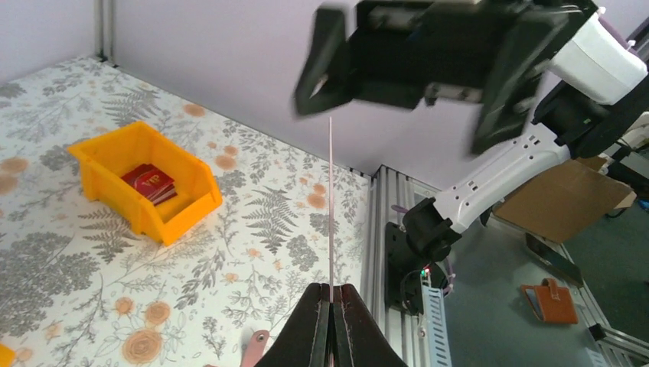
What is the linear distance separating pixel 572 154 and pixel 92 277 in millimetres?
641

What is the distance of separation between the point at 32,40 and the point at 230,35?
35.5cm

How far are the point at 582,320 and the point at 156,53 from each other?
3.741 ft

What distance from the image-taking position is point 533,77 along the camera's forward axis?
0.565ft

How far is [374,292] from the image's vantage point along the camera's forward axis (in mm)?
563

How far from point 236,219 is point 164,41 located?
483 millimetres

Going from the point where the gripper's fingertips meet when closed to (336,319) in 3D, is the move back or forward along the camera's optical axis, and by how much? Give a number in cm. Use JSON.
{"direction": "back", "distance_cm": 1.9}

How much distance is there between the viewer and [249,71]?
2.520 ft

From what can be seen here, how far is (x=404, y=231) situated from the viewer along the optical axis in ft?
2.266

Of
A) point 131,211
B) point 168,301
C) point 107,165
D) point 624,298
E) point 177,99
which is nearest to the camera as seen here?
point 168,301

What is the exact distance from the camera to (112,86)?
680 millimetres

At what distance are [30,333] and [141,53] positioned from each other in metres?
0.646

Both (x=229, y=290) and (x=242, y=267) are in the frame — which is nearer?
(x=229, y=290)

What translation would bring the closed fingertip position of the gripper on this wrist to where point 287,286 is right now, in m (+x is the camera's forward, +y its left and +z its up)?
(0.412, 0.061, -0.125)

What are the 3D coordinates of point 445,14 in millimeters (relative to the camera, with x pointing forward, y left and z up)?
(186, -67, 95)

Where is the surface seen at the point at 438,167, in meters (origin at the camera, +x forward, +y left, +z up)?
(0.856, -0.292, 0.040)

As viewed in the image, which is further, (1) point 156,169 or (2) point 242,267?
(1) point 156,169

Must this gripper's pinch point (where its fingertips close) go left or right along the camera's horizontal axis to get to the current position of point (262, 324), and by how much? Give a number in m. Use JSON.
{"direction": "left", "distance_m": 0.089}

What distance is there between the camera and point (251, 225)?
565 millimetres

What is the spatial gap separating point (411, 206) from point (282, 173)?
1.040 feet

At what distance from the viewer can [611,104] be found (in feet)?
1.301

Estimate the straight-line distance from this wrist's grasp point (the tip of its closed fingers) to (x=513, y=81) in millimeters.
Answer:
134

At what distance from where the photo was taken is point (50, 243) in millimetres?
416

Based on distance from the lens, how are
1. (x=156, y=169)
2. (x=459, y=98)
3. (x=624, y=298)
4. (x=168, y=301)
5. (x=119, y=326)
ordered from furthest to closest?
(x=624, y=298) > (x=156, y=169) > (x=168, y=301) > (x=119, y=326) > (x=459, y=98)

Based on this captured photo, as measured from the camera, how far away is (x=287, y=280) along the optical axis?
51.5 centimetres

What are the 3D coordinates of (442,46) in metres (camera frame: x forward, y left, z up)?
(0.198, -0.070, 0.082)

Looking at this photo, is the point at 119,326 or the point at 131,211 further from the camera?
the point at 131,211
